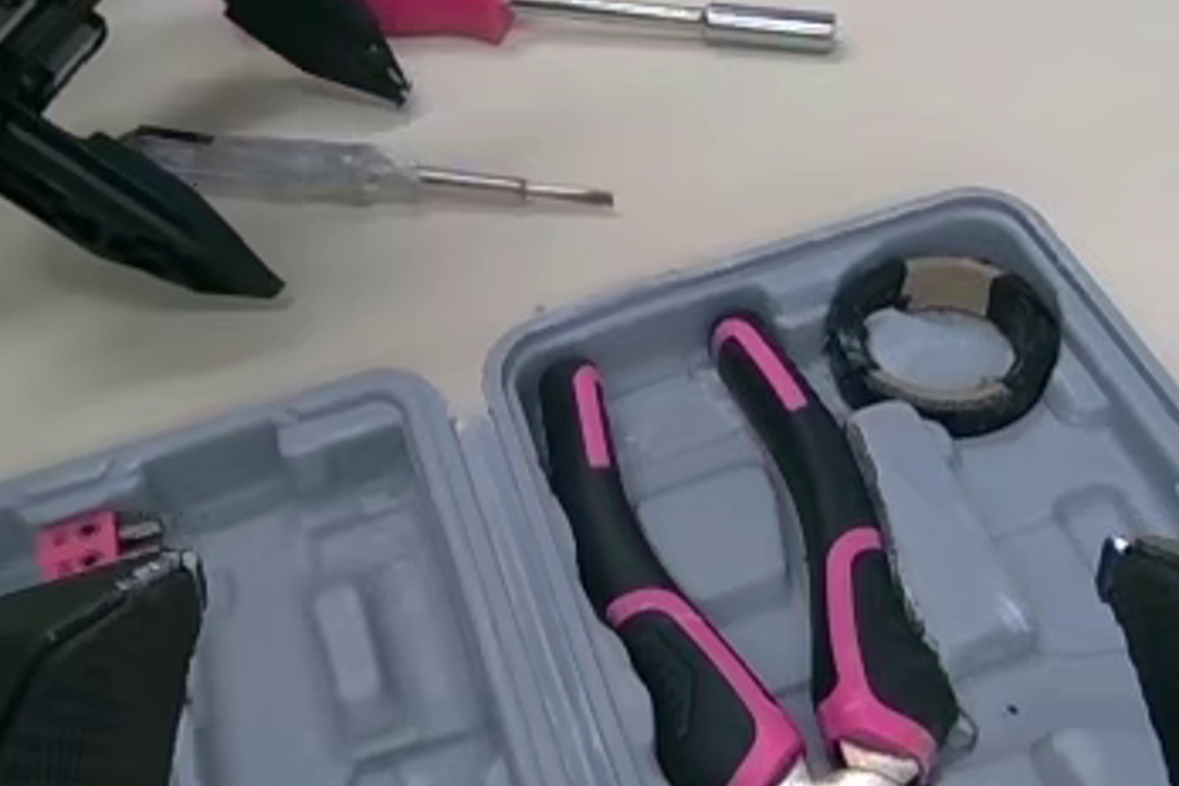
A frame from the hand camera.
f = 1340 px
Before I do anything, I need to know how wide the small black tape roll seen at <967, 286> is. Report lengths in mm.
44 mm
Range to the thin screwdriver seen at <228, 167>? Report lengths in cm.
34.1 cm
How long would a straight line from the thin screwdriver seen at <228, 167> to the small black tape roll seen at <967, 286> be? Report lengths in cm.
18.4 cm
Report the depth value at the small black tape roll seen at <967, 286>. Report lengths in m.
0.275 m
